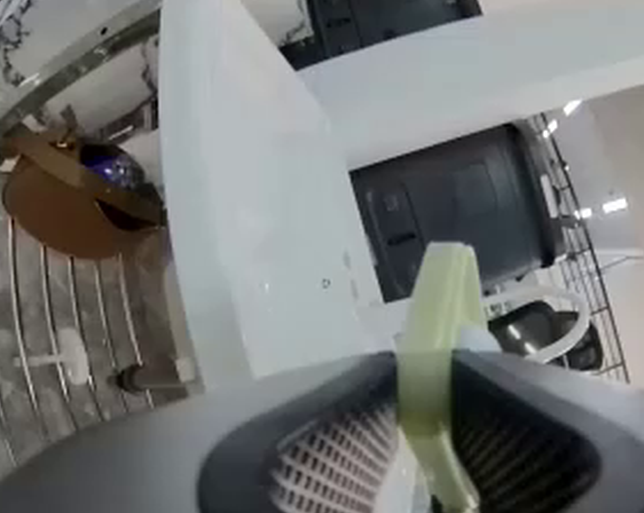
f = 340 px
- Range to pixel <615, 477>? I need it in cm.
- Roughly 4.4 cm.
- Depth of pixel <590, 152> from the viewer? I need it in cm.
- Roughly 412.1 cm.
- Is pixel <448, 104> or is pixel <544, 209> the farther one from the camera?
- Pixel <544, 209>.
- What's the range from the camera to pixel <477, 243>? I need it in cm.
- Roughly 94.9 cm.
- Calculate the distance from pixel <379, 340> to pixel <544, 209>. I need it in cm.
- Roughly 63.8 cm.
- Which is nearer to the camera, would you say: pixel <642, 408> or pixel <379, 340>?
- Pixel <642, 408>.
